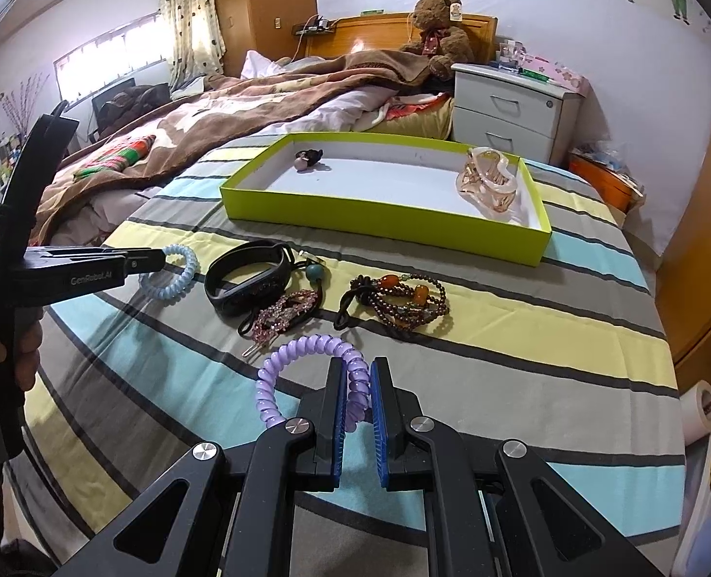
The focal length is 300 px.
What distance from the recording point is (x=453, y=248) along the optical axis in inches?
8.51

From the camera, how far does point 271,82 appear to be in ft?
3.795

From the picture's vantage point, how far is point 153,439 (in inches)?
4.90

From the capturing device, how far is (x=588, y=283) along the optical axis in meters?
0.186

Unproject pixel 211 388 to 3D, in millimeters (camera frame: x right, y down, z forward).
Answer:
(-81, 56, 149)

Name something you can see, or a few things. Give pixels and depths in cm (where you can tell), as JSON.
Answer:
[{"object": "bed", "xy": [188, 127]}, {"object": "pink rhinestone clip", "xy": [285, 313], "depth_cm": 17.1}, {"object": "black band", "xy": [249, 277]}, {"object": "striped tablecloth", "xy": [528, 340], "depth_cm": 16.0}, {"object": "brown bead bracelet", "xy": [402, 299]}, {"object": "lime-green box", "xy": [387, 224], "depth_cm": 21.8}]

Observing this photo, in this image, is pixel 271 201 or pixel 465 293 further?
pixel 271 201

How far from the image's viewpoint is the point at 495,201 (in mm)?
231

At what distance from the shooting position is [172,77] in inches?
67.29

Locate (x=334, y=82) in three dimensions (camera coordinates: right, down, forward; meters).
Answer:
(-0.069, -0.669, 0.805)

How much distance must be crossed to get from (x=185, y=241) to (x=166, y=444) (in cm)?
18.6

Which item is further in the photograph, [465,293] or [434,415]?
[465,293]

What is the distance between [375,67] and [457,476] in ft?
4.049

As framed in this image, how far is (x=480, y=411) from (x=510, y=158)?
27.2cm

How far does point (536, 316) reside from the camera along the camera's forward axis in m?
0.171

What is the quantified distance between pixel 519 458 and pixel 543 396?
9.8 cm

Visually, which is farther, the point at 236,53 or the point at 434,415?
the point at 236,53

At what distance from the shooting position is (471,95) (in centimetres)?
81.2
